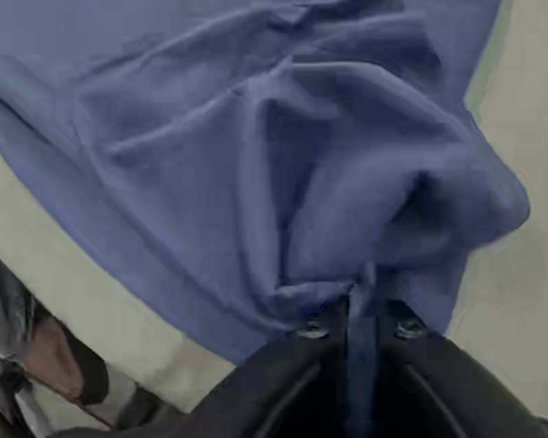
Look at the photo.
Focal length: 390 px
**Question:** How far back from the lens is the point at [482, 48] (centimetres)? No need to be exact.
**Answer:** Roughly 14 centimetres from the viewpoint.

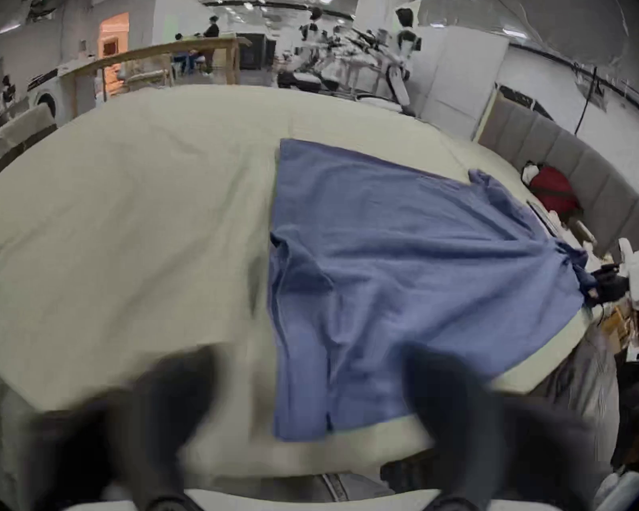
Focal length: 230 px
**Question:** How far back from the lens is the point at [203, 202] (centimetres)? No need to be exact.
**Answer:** Roughly 19 centimetres from the viewpoint.

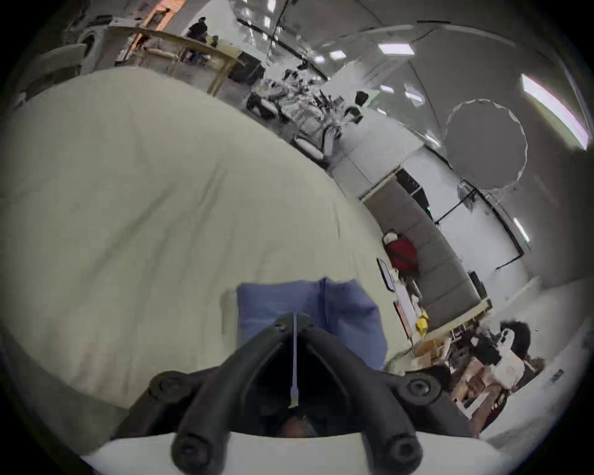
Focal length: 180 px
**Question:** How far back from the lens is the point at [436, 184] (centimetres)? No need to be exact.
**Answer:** Roughly 525 centimetres from the viewpoint.

